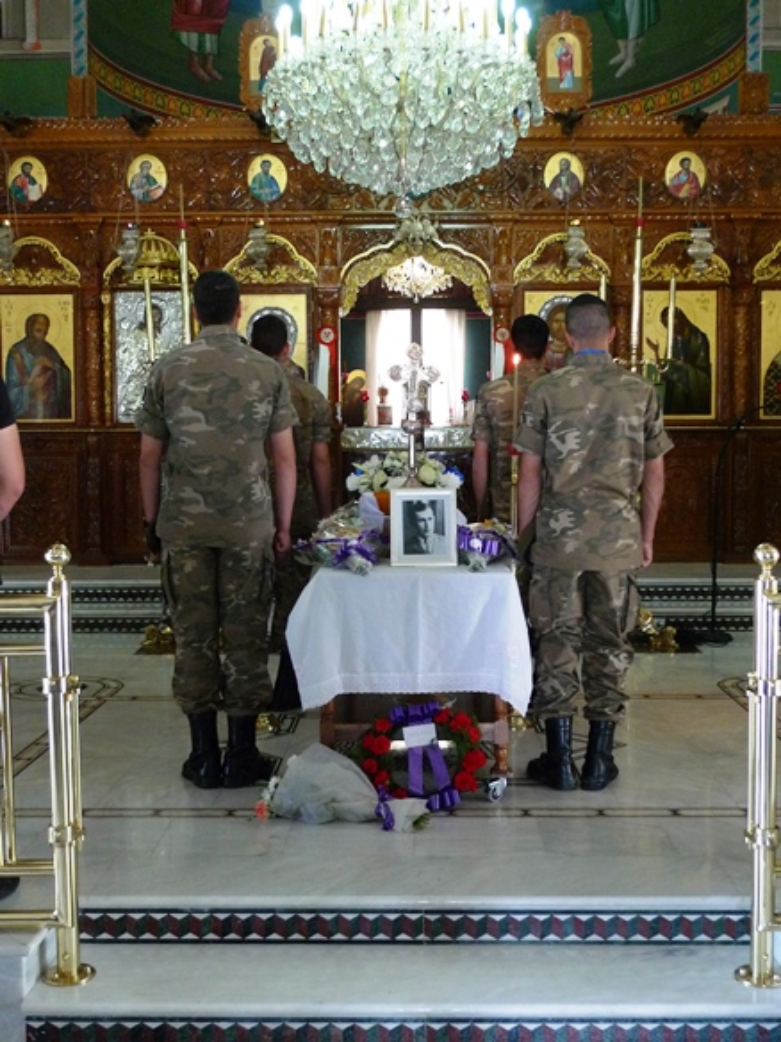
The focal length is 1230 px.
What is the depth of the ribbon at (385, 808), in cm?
389.2
